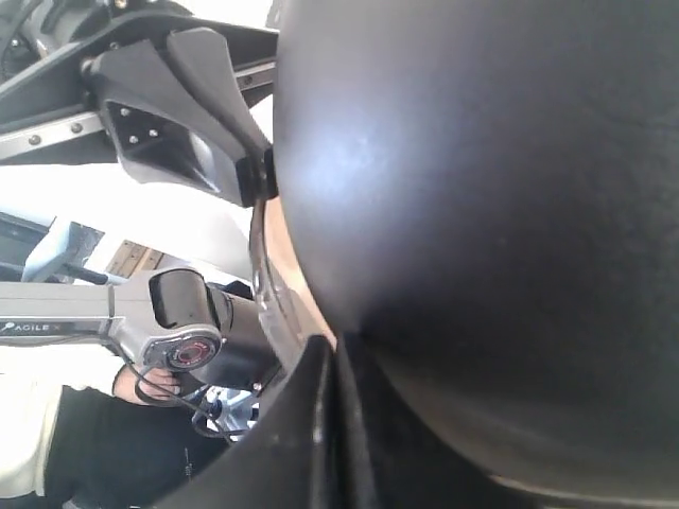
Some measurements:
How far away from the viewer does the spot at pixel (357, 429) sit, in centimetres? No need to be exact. 8
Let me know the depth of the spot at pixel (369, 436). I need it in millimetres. 75
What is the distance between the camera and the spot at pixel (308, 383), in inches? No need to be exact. 4
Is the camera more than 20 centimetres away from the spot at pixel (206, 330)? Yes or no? Yes
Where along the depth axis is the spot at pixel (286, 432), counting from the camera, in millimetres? 77
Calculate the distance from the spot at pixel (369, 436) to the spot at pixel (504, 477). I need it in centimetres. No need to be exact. 5
